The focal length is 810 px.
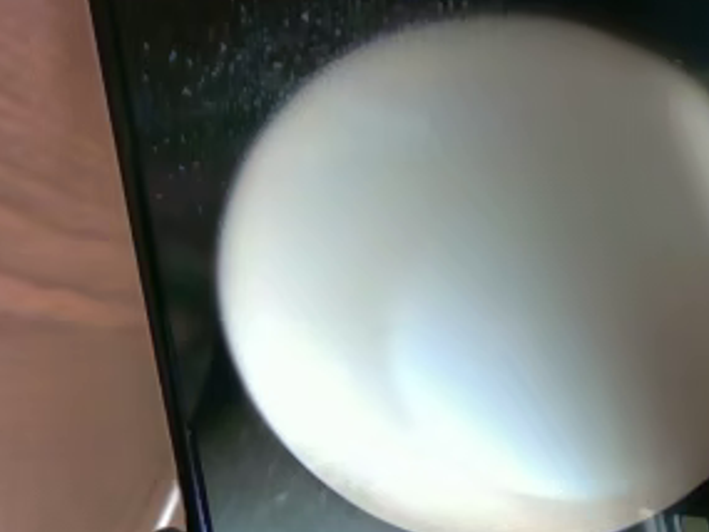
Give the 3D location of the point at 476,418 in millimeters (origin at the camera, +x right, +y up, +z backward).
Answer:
(12, -15, -80)

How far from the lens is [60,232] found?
378mm

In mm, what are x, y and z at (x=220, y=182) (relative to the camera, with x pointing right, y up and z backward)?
(-12, 8, -78)

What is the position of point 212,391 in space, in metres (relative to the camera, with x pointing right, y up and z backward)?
(-0.014, -0.013, -0.086)

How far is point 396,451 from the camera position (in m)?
0.083

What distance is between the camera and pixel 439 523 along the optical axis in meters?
0.085

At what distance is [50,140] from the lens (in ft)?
1.138

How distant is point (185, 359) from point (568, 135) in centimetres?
4.4

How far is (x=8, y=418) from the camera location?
40.0 centimetres

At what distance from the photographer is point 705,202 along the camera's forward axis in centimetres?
7.0

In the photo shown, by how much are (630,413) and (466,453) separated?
1.7cm

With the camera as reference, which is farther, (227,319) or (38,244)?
(38,244)

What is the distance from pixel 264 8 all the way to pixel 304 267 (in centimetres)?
2.3

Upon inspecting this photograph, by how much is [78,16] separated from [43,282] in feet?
0.384

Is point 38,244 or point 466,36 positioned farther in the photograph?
point 38,244

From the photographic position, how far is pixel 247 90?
7.5 cm

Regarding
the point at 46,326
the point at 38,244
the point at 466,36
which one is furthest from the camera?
the point at 46,326

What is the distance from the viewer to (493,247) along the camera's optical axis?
0.075 meters

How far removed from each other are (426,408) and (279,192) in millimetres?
25

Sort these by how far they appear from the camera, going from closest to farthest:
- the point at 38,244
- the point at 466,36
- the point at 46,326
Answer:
the point at 466,36
the point at 38,244
the point at 46,326

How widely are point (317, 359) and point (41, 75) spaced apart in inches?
11.04

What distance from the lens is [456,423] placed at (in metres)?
0.081
